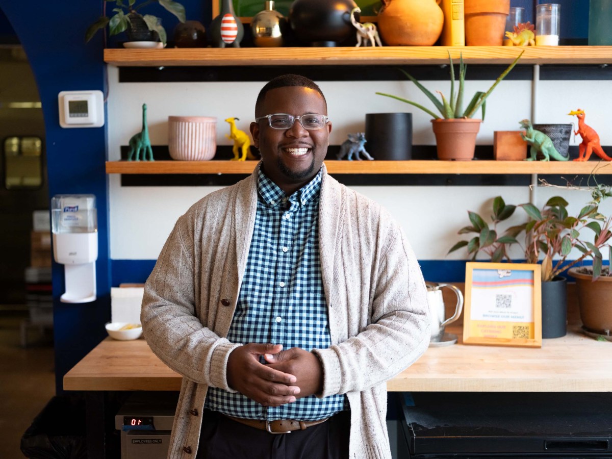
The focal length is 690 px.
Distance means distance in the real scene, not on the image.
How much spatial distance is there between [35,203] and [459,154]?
3.99 m

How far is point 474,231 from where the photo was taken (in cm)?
267

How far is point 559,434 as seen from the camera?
2.06 m

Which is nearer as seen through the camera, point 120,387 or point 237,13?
point 120,387

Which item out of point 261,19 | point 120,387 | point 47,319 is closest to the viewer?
point 120,387

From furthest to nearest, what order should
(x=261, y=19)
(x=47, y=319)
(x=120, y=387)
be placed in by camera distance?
1. (x=47, y=319)
2. (x=261, y=19)
3. (x=120, y=387)

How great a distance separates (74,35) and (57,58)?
109mm

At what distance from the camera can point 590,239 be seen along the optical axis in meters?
2.74

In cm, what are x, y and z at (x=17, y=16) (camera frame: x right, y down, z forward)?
(-110, -81, 263)

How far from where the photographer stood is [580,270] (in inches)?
104

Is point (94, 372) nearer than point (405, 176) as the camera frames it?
Yes

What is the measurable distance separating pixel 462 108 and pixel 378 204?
1016mm

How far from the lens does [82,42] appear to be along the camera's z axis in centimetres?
263

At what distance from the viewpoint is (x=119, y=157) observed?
9.00 feet

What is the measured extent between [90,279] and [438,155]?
4.71 feet

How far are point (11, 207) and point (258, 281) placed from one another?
4.46 m

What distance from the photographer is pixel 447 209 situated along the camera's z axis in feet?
8.98

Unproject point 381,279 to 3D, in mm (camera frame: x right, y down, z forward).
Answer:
(177, 118, 1618)

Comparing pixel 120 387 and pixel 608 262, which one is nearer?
pixel 120 387

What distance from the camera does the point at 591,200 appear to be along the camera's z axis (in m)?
2.73

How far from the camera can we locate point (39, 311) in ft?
18.7

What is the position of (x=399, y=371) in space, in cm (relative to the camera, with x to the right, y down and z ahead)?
(21, 33, 158)

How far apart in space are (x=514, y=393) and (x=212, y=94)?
1579mm
